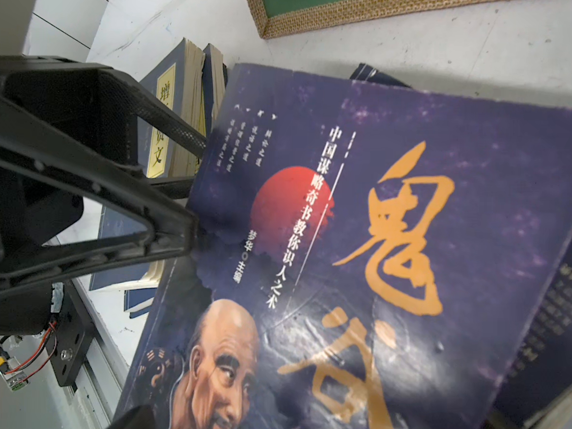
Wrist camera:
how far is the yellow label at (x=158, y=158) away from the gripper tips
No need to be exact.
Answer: Approx. 229 mm.
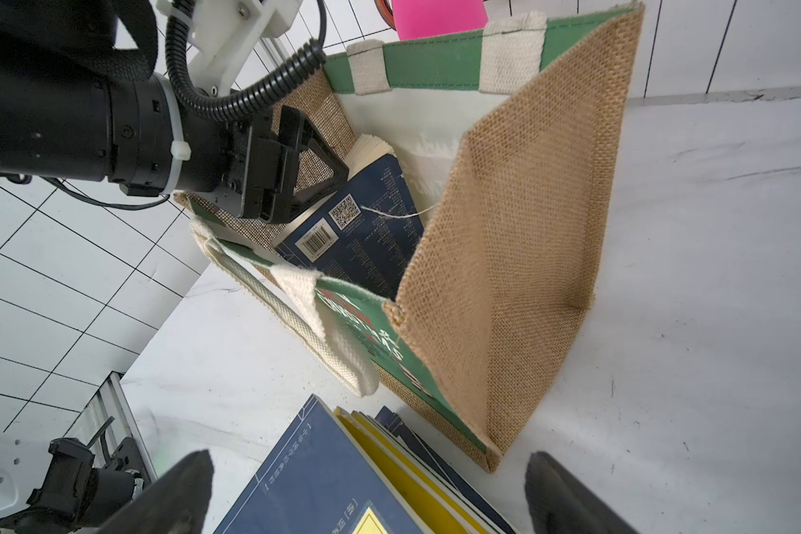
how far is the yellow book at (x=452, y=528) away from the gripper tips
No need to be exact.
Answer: Approx. 125 mm.
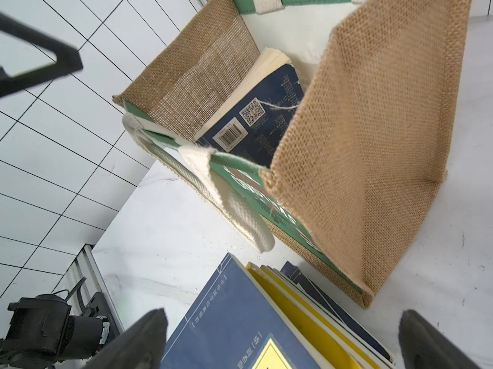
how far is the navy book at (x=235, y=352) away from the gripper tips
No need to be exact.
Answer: Approx. 109 mm.
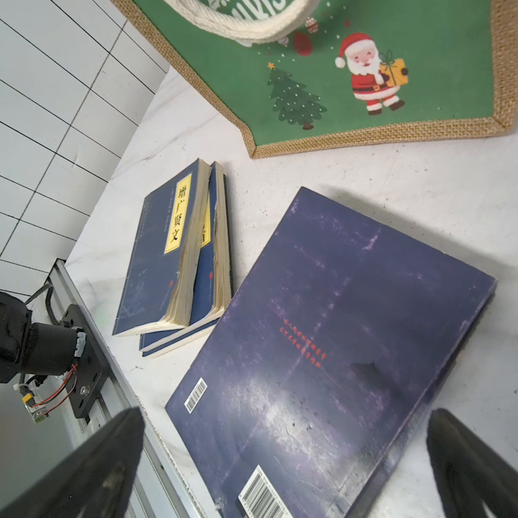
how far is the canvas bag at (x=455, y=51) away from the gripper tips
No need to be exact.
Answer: Approx. 207 mm.
